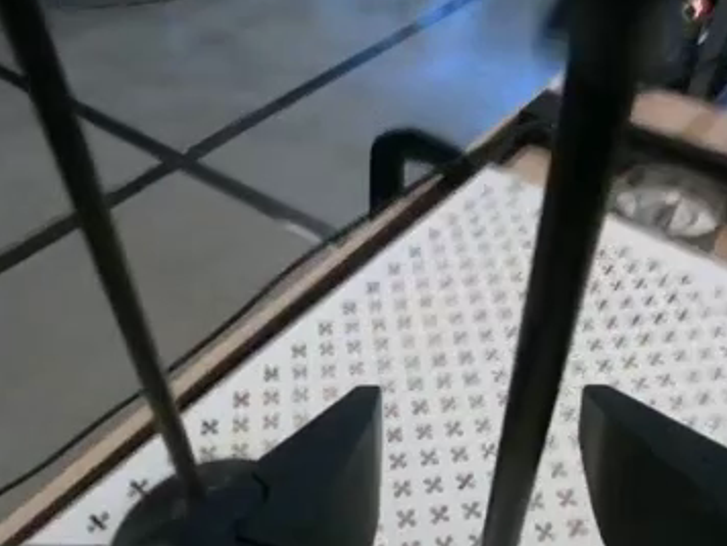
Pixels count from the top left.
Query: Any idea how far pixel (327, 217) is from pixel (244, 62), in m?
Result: ~1.2 m
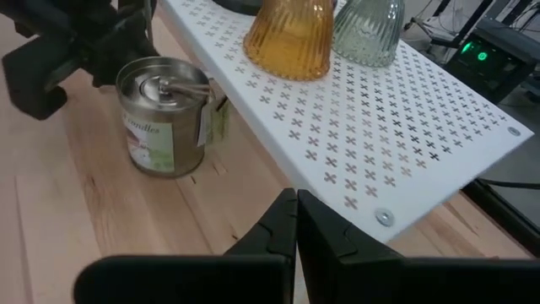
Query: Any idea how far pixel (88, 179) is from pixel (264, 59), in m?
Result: ~0.2 m
